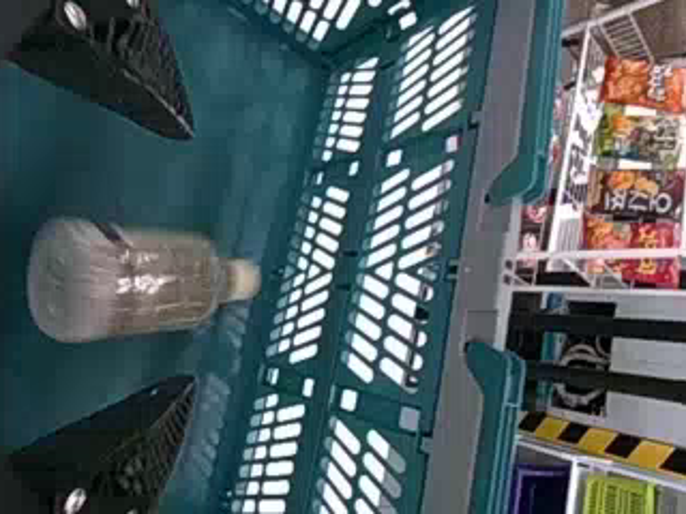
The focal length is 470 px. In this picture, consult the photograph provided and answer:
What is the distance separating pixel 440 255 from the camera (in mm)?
273

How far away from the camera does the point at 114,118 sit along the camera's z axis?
35.9 cm

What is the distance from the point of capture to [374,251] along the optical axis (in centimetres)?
32.1

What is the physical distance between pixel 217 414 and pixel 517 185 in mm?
292

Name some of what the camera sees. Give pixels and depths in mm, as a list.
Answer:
- basket (245,118): 414 mm

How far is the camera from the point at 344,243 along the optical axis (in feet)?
1.14

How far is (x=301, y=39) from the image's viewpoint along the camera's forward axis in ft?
1.40

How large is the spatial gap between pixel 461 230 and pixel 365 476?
154 mm

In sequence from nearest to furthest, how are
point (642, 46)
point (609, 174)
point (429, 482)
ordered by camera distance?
point (429, 482) → point (609, 174) → point (642, 46)

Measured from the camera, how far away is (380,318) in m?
0.30

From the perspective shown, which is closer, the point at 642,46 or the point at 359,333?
the point at 359,333

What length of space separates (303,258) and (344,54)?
196 millimetres

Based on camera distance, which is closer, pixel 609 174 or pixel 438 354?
pixel 438 354

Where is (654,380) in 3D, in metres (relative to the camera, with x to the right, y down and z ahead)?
(0.868, 0.344, 1.223)

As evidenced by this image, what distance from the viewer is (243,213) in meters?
0.41

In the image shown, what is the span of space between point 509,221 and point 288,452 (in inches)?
8.73

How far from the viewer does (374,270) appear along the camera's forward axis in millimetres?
316

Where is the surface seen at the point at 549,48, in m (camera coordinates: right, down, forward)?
(0.117, -0.119, 0.254)
